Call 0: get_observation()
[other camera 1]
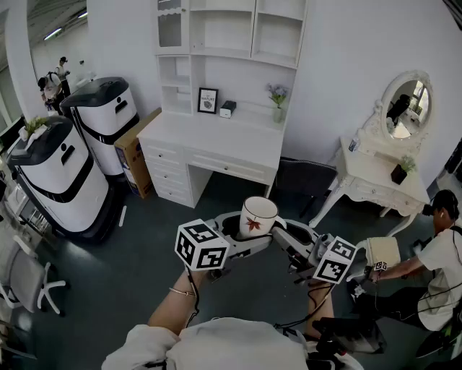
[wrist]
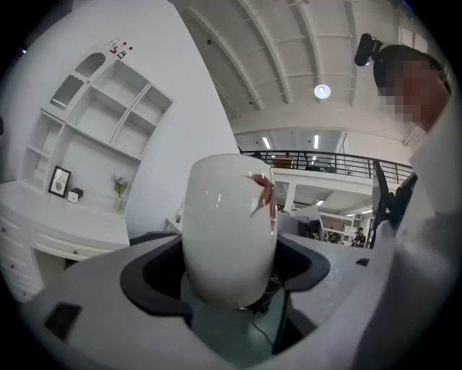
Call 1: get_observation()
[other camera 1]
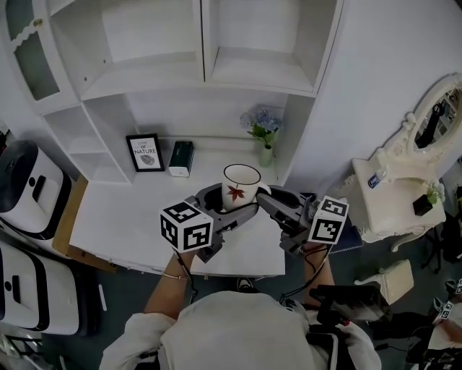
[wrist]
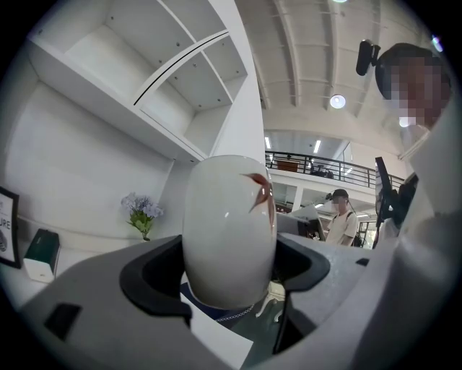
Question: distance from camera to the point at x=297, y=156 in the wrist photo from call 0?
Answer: It's about 3801 millimeters away.

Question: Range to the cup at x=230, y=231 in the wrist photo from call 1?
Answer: 54 millimeters, roughly.

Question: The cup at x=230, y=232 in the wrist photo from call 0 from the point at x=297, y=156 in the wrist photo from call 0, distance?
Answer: That's roughly 4671 millimeters.

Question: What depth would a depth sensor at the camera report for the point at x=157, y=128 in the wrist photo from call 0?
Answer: Maybe 784 millimeters.

